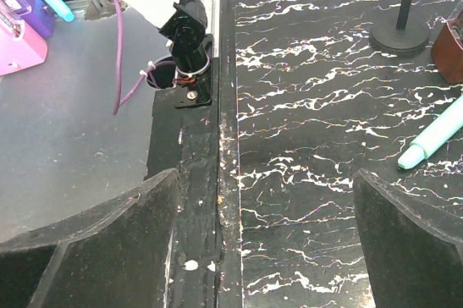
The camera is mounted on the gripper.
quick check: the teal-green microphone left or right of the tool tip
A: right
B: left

A: right

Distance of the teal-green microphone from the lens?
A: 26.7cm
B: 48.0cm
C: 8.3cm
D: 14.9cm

B: 48.0cm

